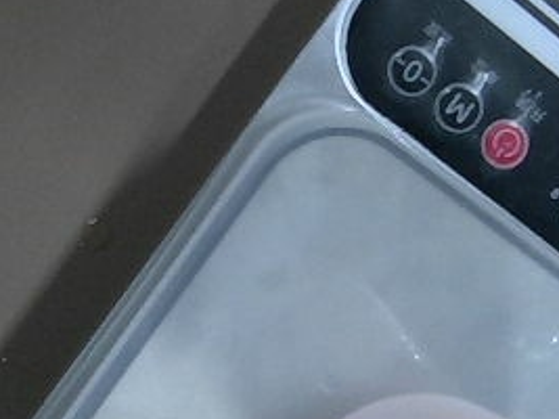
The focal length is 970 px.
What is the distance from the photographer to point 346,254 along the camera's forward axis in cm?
21.7

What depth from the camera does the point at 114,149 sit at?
238 millimetres

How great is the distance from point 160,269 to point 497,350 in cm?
7.9

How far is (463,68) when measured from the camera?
23.0 centimetres

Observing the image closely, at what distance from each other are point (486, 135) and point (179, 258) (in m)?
0.080

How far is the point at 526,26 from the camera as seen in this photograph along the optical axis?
0.232 m

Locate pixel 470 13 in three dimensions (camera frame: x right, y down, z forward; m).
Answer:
(0.044, -0.046, 0.228)

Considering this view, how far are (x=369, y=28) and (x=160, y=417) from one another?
0.100 metres

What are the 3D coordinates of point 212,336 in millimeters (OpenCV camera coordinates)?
(-15, 28, 214)

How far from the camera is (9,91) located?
231 mm

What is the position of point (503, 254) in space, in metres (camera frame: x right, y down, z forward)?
(0.051, 0.010, 0.225)

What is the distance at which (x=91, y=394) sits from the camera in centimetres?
21.1

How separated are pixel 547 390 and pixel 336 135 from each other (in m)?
0.079

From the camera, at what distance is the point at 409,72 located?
22.7cm

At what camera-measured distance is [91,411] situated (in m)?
0.211

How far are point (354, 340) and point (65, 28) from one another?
0.100 metres

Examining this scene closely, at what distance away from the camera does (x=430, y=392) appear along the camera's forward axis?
0.225 meters

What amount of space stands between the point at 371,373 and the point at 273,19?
8.9 centimetres
